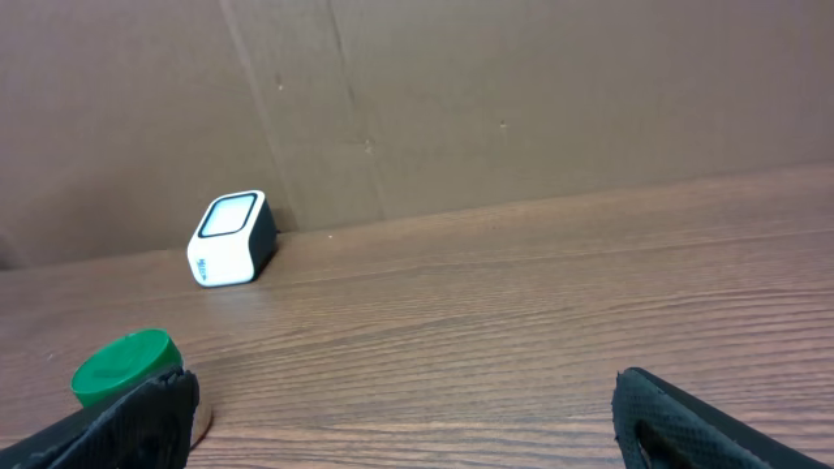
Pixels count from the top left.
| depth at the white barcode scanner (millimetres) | 543 |
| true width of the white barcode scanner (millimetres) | 121 |
